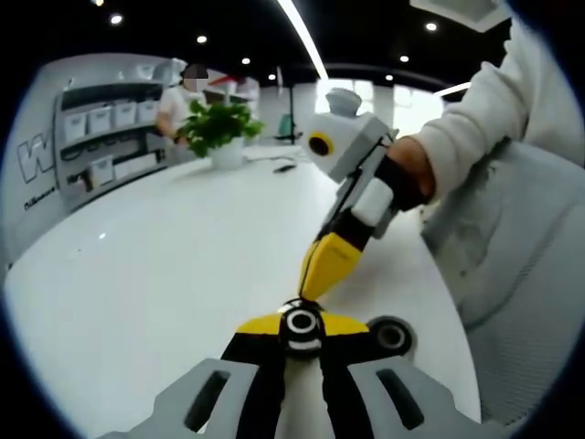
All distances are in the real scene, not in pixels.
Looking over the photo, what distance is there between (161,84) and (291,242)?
103.02 inches

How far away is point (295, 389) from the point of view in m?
0.089

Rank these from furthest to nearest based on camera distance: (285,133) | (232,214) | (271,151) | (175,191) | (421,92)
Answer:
(421,92) → (285,133) → (271,151) → (175,191) → (232,214)

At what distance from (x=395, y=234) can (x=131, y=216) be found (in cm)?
54.4

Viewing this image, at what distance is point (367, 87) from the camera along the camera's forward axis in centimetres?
407.5

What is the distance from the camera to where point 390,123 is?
4325 millimetres

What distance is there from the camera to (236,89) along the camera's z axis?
10.356 feet

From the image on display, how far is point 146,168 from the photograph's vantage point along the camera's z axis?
1824mm

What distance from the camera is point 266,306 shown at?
6.02 inches

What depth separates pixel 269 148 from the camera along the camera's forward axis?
4.950 feet

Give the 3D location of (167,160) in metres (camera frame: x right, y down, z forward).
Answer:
(-1.501, -0.737, 1.790)

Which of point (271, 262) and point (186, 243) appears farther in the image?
point (186, 243)

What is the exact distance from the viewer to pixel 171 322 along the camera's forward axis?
127 millimetres

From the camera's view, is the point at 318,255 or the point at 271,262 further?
the point at 271,262

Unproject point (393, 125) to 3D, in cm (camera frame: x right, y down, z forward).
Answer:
(257.6, -267.2, 433.0)

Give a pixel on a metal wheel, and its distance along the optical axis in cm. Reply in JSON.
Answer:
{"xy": [302, 320], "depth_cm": 12.5}

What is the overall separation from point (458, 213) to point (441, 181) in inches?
3.88

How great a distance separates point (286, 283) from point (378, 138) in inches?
6.34
